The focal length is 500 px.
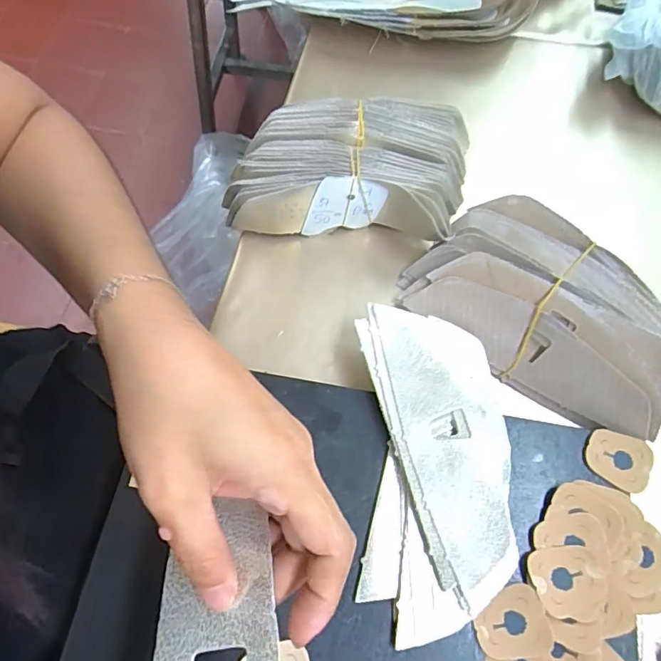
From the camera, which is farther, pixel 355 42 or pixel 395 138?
pixel 355 42

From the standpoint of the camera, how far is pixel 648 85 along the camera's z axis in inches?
16.88

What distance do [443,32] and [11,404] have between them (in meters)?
0.470

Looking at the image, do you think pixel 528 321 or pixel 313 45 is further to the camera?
pixel 313 45

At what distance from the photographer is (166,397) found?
0.180m

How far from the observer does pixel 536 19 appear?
0.496 meters

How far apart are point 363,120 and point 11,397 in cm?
31.8

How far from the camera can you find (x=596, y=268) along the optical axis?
13.50 inches

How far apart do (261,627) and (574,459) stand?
0.214 m

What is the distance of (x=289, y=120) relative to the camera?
0.386 m

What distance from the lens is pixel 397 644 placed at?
268 millimetres

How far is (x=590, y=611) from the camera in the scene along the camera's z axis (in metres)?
0.270

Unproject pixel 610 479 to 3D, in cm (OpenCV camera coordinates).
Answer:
(17.0, 9.0, 30.5)

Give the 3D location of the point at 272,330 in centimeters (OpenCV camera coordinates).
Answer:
(-4.3, 0.0, 36.8)

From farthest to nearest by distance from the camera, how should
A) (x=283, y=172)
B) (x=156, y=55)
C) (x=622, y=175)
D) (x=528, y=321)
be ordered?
1. (x=156, y=55)
2. (x=622, y=175)
3. (x=283, y=172)
4. (x=528, y=321)

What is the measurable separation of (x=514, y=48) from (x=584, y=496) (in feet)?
1.344

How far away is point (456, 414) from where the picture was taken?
0.308 metres

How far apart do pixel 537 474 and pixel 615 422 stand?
64 millimetres

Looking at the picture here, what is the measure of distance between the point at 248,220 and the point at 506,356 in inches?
8.37

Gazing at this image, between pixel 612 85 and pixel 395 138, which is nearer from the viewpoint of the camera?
pixel 395 138

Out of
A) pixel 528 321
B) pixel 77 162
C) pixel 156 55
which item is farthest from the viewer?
pixel 156 55

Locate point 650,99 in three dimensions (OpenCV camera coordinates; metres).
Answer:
(0.275, -0.198, 0.431)

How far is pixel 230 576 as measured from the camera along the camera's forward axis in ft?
0.646
